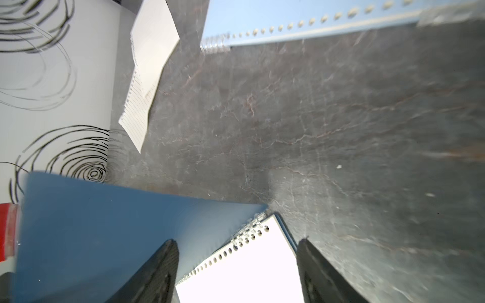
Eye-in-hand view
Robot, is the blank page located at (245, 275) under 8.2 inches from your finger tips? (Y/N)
Y
